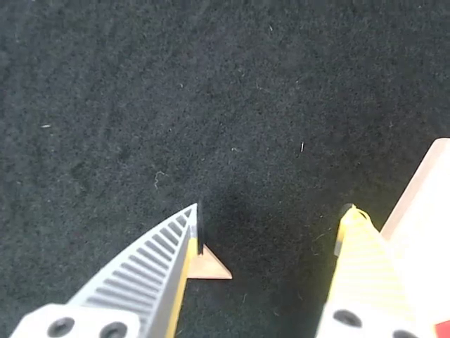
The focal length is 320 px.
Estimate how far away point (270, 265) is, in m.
0.150
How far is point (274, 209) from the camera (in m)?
0.149
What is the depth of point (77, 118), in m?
0.137
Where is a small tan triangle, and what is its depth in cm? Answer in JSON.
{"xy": [208, 267], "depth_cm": 14.5}
